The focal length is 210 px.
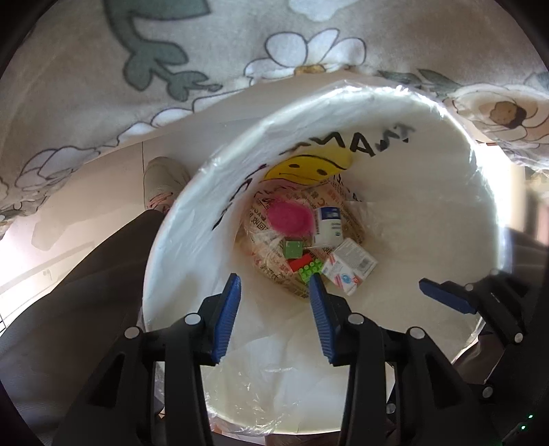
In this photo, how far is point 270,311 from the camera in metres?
0.257

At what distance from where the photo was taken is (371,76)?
6.8cm

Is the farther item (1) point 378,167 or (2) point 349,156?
(1) point 378,167

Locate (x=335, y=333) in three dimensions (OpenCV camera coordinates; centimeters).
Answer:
(2.3, 4.1, 7.3)

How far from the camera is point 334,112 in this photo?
0.268 ft

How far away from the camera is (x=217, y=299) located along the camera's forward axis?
9.5 cm

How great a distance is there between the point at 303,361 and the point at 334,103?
22.6 cm

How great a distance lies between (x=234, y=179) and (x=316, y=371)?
19.9 cm

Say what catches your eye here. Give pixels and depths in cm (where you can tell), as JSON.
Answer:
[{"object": "printed paper wrapper", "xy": [349, 226], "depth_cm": 32.4}, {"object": "white trash bin", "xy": [428, 191], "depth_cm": 14.0}, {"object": "yellow smiley", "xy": [308, 168], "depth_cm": 19.4}, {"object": "floral cloth", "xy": [171, 51]}, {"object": "dark trouser leg", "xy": [69, 292]}, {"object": "shoe", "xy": [164, 181], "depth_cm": 31.3}]

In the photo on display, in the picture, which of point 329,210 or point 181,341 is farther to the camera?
point 329,210

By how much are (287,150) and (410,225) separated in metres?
0.156

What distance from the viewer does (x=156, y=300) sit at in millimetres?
83

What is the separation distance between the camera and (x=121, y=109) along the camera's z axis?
4.5cm

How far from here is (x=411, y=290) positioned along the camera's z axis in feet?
0.639

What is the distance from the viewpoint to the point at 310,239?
32.5cm

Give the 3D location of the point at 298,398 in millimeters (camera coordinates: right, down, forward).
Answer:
(19, 154, 145)

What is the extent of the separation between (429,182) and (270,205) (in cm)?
24.1

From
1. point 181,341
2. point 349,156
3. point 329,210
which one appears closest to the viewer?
point 181,341
